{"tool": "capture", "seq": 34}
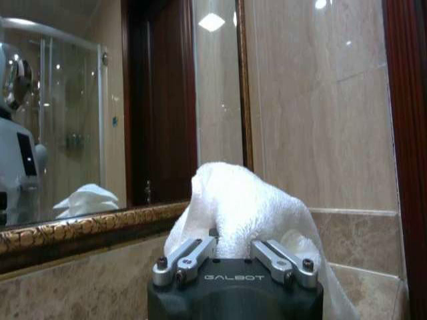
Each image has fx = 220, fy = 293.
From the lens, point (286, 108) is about 770 mm away.
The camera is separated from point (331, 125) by 665 mm.
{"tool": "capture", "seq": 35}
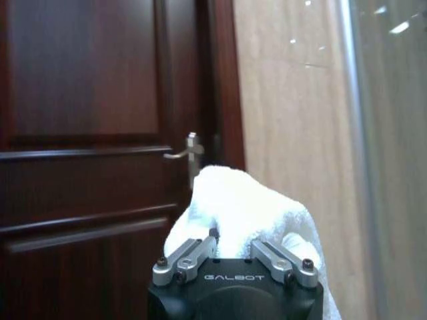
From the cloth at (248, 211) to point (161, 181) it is 541 mm.
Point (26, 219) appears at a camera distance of 573 mm.
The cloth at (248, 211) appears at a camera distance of 196 mm.
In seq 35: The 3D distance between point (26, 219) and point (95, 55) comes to 388 mm.
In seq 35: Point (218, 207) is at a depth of 207 mm.
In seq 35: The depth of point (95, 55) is 658 mm.
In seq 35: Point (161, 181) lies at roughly 698 mm from the camera.
